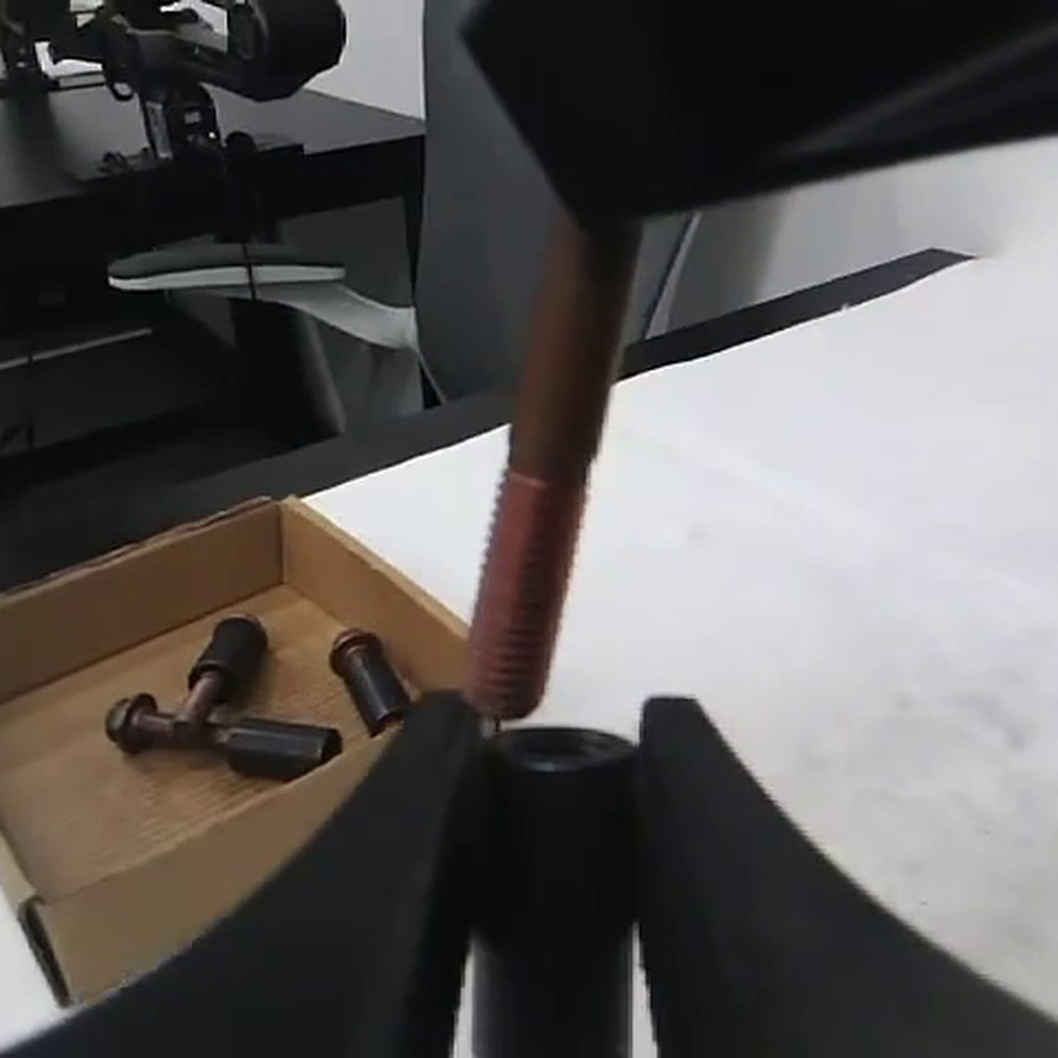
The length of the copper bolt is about 0.049 metres.
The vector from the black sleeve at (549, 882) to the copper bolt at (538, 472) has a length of 0.042 metres.
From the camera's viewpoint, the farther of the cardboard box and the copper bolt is the cardboard box.
